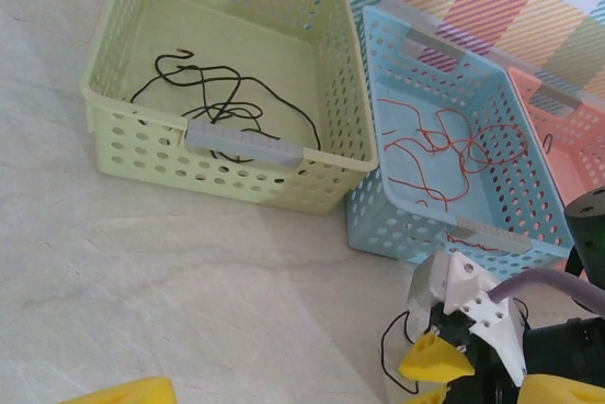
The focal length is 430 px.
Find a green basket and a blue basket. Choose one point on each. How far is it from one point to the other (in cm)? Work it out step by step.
Green basket: pixel (280, 26), depth ≈ 51.1 cm
Blue basket: pixel (511, 217), depth ≈ 47.6 cm
Gap across the image ≈ 34.8 cm
Depth gap = 51.1 − 47.6 = 3.5 cm
Straight-line distance = √(gap across the image² + depth gap²) = √(34.8² + 3.5²) = 35.0 cm
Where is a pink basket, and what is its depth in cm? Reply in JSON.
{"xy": [589, 155], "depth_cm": 65.2}
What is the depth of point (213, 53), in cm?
44.7
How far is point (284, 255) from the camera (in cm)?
35.4
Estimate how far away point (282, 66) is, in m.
0.486
